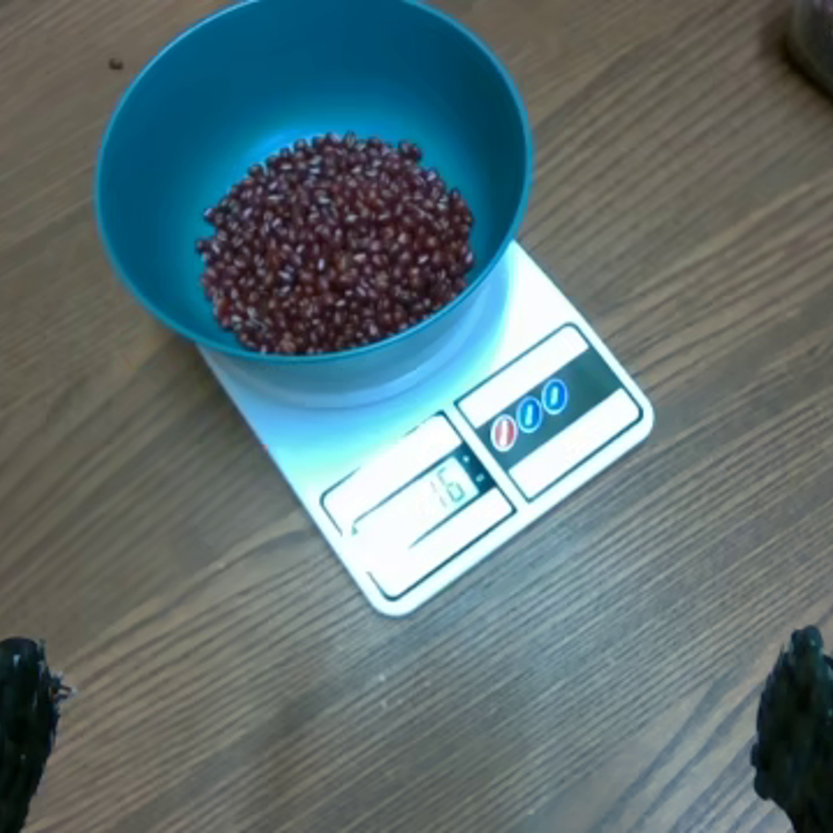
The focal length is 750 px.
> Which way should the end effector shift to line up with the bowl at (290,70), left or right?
Left for the bowl at (290,70).
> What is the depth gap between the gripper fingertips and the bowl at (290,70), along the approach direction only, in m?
Around 0.300 m to go.
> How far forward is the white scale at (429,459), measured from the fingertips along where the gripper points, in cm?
Approximately 21.9 cm.
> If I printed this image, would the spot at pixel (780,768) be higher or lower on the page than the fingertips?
In the image, the spot at pixel (780,768) appears lower than the fingertips.
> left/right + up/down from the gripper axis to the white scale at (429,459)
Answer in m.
It's 0.005 m right and 0.090 m down.
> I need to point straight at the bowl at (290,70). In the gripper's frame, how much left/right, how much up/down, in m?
Go 0.058 m left and 0.065 m up.
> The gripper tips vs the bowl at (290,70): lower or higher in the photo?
In the photo, the gripper tips appear lower than the bowl at (290,70).
